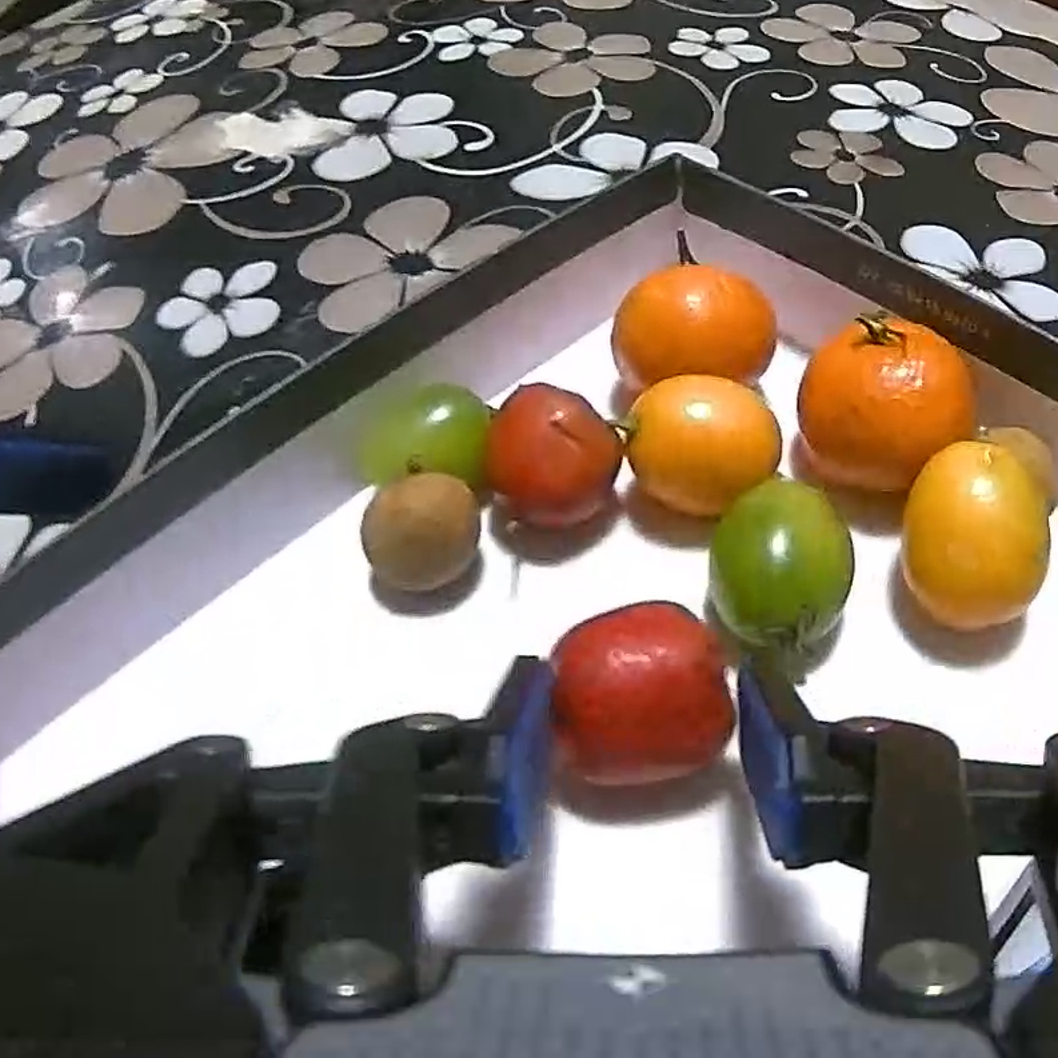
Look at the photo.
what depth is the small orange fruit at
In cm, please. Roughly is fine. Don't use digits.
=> twenty-one centimetres
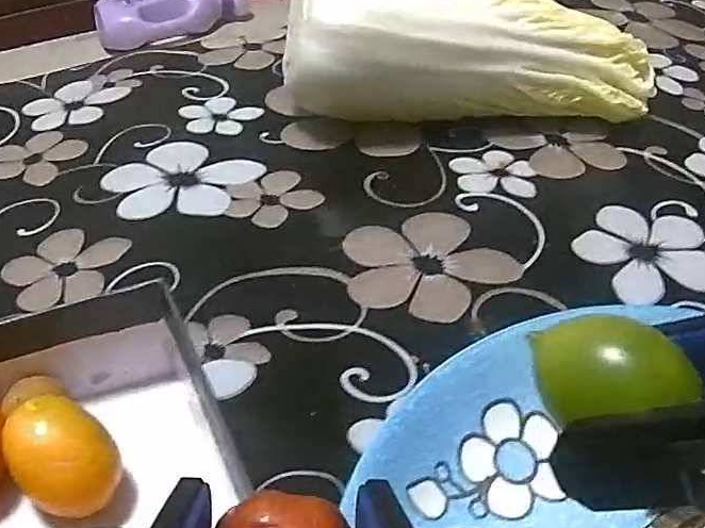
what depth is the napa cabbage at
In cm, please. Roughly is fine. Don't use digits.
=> thirty-seven centimetres
